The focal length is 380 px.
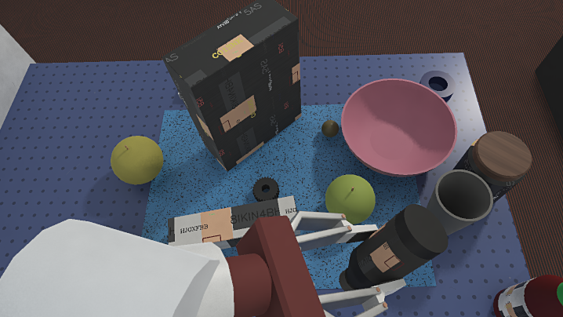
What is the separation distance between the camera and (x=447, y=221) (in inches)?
18.43

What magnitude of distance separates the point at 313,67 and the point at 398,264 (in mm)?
415

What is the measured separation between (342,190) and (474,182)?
0.169 m

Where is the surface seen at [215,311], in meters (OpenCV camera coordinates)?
(-0.047, 0.107, 0.271)

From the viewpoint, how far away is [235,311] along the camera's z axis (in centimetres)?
29.7

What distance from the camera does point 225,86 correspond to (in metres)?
0.448

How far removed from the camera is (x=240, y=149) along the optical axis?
576 mm

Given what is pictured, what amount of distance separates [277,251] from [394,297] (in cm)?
24.8

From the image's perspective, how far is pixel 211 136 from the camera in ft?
1.651

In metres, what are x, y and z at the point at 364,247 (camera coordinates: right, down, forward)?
(0.092, 0.098, 0.418)

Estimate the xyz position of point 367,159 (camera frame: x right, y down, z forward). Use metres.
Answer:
(0.133, 0.001, 0.576)

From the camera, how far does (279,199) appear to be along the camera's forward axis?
0.529 m

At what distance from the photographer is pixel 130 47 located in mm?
2045

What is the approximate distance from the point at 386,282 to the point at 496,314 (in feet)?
0.661

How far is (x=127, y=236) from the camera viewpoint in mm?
273

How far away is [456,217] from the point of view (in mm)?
444
